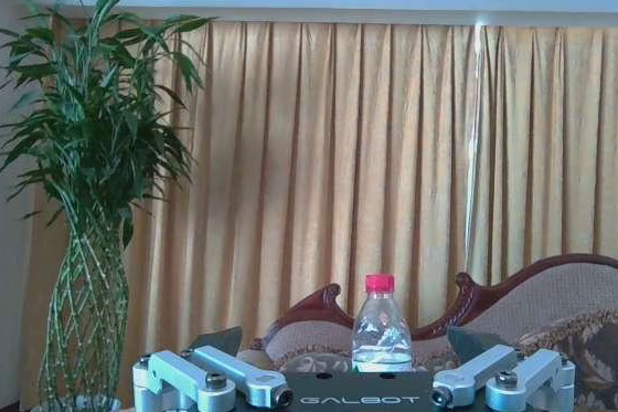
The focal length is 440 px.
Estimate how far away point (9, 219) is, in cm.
234.8
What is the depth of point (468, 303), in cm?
186.6
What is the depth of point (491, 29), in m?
2.450
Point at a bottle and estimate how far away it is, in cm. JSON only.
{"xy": [381, 324], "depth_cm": 46.2}
